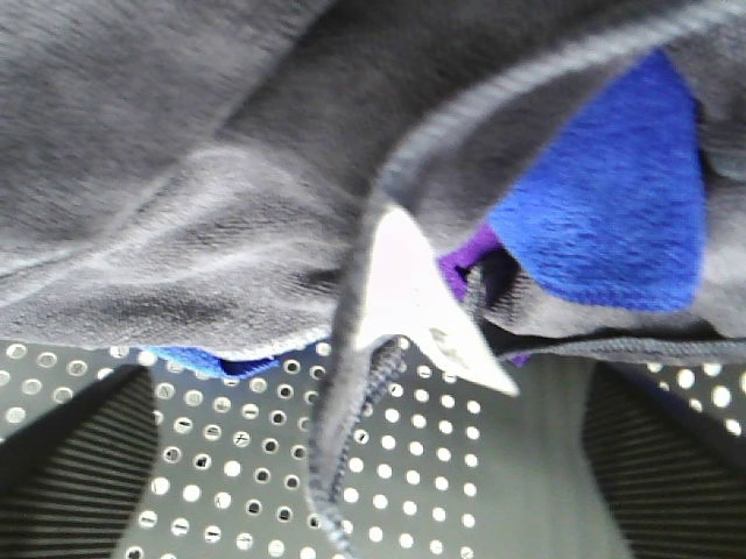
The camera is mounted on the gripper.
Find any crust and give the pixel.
No crust visible

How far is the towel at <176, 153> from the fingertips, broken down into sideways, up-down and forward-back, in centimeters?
left 3.8, then up 5.1, then forward 1.1

